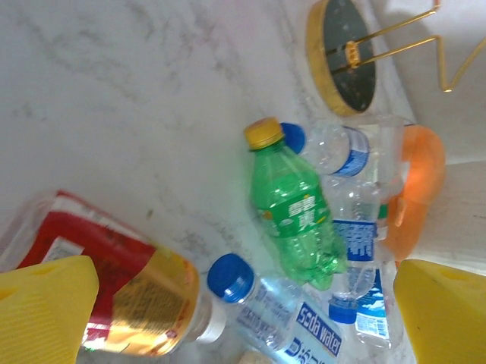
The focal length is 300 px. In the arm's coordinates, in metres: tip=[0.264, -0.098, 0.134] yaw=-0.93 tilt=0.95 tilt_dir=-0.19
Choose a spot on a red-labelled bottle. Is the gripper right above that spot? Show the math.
Red-labelled bottle: pixel (115, 288)
Spot straight below the gripper: (140, 247)
Gap right in the image ≈ -0.015 m
Gap up in the image ≈ -0.016 m
Image right, in the arm's axes = (cos(yaw), sin(yaw)) = (cos(-0.93), sin(-0.93)) = (0.598, -0.802)
Image up, in the arm's axes = (-sin(yaw), cos(yaw)) = (0.802, 0.598)
Move = gap right × image right + gap up × image up = -0.015 × (0.598, -0.802) + (-0.016) × (0.802, 0.598) = (-0.022, 0.002) m
Goal = tip + move = (0.264, -0.098) + (-0.022, 0.002) = (0.242, -0.096) m
Distance to move = √((-0.022)² + 0.002²) = 0.022 m
Lined up (within 0.02 m)? 0.022 ≥ 0.02, so no
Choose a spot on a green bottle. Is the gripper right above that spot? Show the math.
Green bottle: pixel (295, 213)
Spot straight below the gripper: (140, 247)
Gap right in the image ≈ 0.131 m
Gap up in the image ≈ 0.013 m
Image right, in the arm's axes = (cos(yaw), sin(yaw)) = (cos(-0.93), sin(-0.93)) = (0.598, -0.802)
Image up, in the arm's axes = (-sin(yaw), cos(yaw)) = (0.802, 0.598)
Move = gap right × image right + gap up × image up = 0.131 × (0.598, -0.802) + 0.013 × (0.802, 0.598) = (0.089, -0.097) m
Goal = tip + move = (0.264, -0.098) + (0.089, -0.097) = (0.353, -0.195) m
Distance to move = √(0.089² + (-0.097)²) = 0.132 m
Lined up (within 0.02 m)? 0.132 ≥ 0.02, so no
